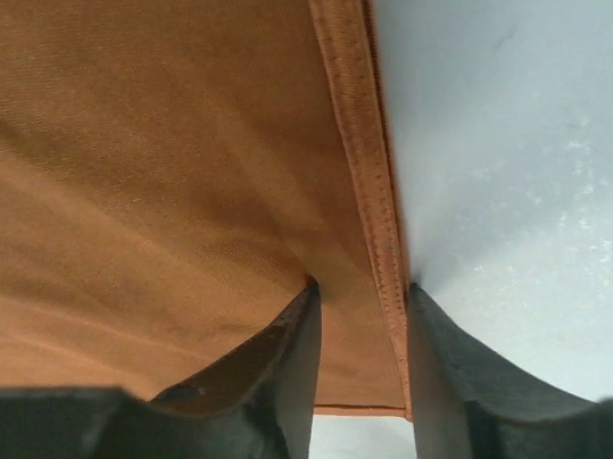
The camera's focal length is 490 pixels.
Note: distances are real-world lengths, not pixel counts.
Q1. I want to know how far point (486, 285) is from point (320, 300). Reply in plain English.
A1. About 5.0 centimetres apart.

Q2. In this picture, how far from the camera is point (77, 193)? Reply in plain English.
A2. Maybe 12.6 centimetres.

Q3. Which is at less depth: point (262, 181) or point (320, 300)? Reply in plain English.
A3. Looks like point (262, 181).

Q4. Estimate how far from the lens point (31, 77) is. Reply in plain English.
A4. The depth is 10.1 centimetres.

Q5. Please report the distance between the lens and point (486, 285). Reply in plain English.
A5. 14.2 centimetres or so.

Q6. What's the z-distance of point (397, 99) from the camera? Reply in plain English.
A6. I'd estimate 9.4 centimetres.

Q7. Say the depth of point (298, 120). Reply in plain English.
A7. Roughly 10.0 centimetres.

